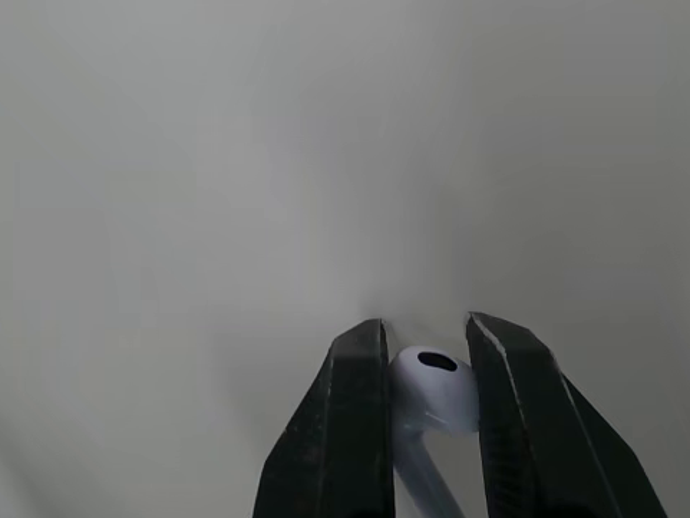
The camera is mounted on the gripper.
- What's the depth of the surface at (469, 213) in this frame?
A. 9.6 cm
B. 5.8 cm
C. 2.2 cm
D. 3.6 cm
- A.
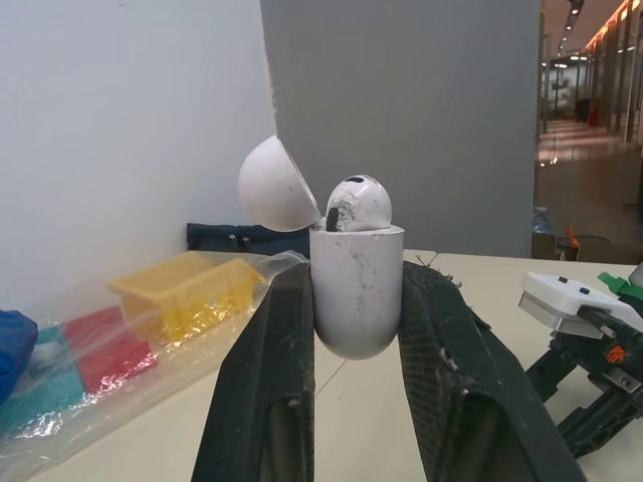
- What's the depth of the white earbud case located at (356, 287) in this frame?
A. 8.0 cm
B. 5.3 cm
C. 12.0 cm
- A.
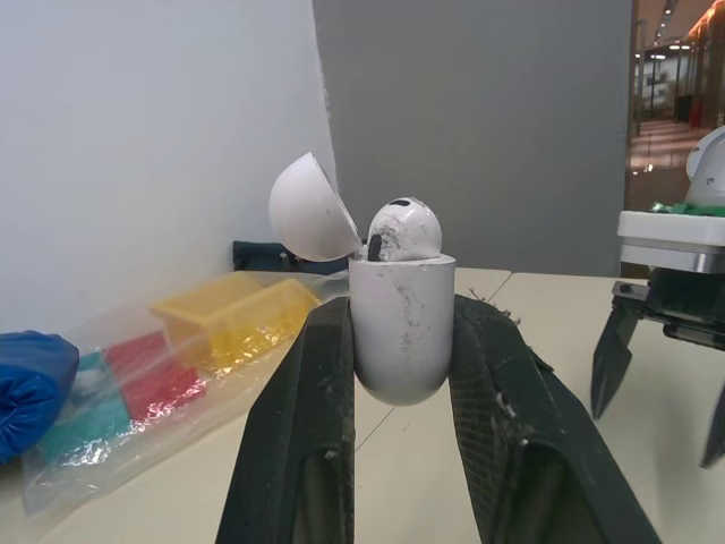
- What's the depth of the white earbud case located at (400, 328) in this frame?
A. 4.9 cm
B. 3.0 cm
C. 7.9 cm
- C.
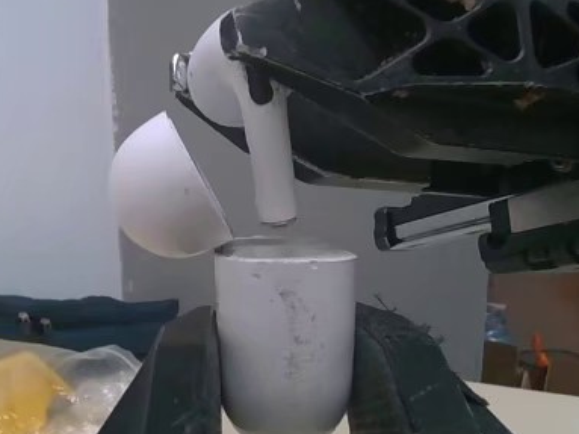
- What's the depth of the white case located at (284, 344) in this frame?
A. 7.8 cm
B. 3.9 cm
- A.
